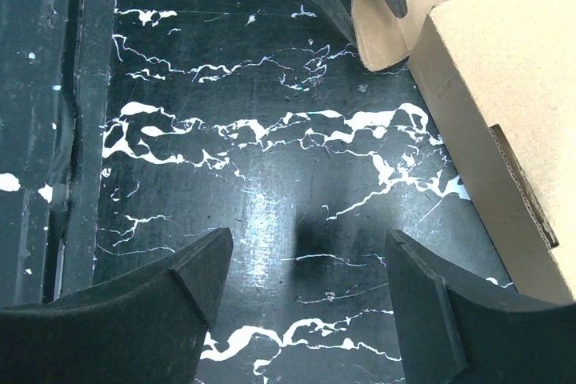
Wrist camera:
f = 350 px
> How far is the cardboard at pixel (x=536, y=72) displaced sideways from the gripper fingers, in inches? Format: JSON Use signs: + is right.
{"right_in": 4.0}
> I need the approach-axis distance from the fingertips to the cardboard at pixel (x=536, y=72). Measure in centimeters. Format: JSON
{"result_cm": 5.5}
